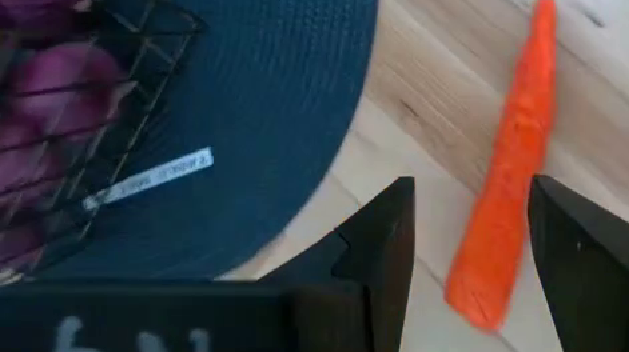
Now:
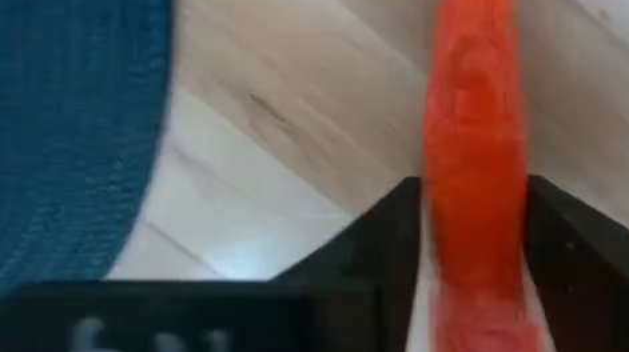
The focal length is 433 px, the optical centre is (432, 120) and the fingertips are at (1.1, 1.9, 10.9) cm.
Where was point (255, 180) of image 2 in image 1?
[399, 152]
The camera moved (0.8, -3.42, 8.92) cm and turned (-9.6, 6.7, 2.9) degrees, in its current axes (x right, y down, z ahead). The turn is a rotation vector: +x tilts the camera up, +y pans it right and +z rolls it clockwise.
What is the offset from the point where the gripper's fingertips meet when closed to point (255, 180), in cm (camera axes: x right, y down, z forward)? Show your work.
Match in image 1: (399, 152)
Lens distortion: small
With the camera's turn undone = (399, 152) rotated by (9.6, -6.7, -2.9) degrees = (347, 82)
Parallax in y = 82 - 180 = -98 px
Pixels from centre = 82 - 120 = -38 px
Depth = (focal length × move down - pixels from centre × move ahead) / parallax = (433 × (-3.42) - (-38) × 8.92) / (-98) = (-1480.86 - (-338.96)) / (-98) = -1141.9 / (-98) = 11.7 cm
Right of the camera = (x - centre x) × depth / focal length = (255 - 432) × 11.7 / 433 = -4.8 cm
Down from the camera = (y - centre y) × depth / focal length = (180 - 120) × 11.7 / 433 = 1.6 cm
Offset = (right, down, depth) - fingertips = (-4.8, 1.6, 11.7) - (1.1, 1.9, 10.9) = (-5.9, -0.3, 0.8) cm
If I closed now, would that point be between the fingertips? no
